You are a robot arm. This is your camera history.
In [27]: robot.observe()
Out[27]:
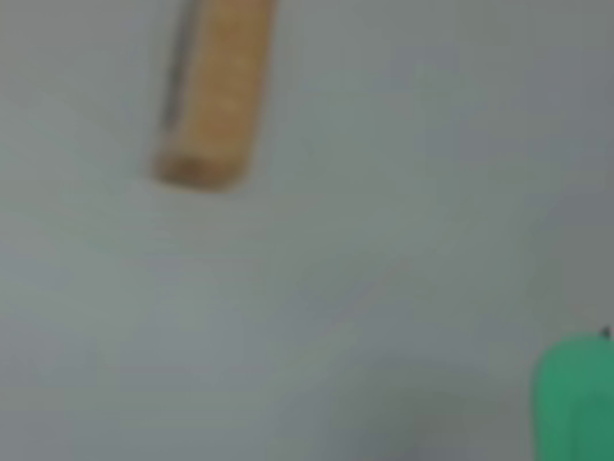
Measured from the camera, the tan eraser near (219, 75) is 217 millimeters away.
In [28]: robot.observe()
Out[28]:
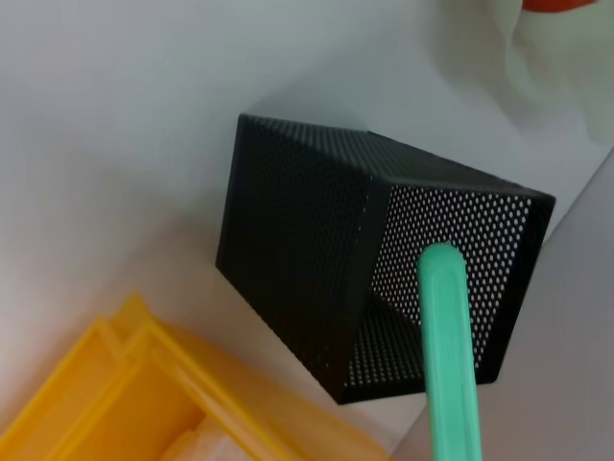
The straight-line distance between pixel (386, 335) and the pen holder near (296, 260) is 55 millimeters.
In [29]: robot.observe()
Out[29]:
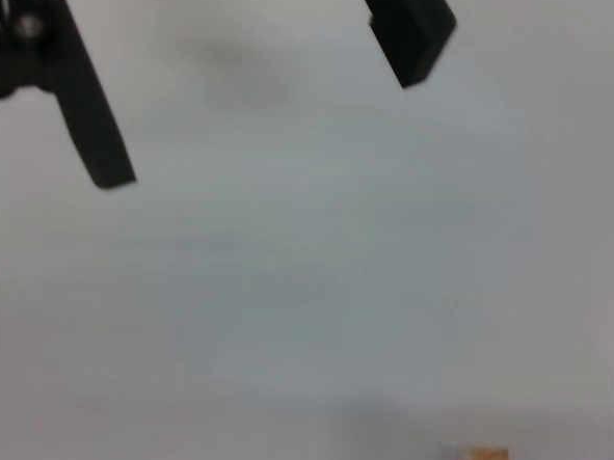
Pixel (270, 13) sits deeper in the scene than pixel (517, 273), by 37 millimeters.
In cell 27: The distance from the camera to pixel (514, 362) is 245 millimeters.
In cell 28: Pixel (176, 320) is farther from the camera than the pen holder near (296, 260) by 65 millimeters.
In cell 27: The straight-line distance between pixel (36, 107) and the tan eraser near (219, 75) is 33 millimeters.
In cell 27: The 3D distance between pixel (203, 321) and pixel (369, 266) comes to 31 millimeters.
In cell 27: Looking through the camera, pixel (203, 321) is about 231 millimeters away.
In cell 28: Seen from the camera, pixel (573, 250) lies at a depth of 367 millimeters.
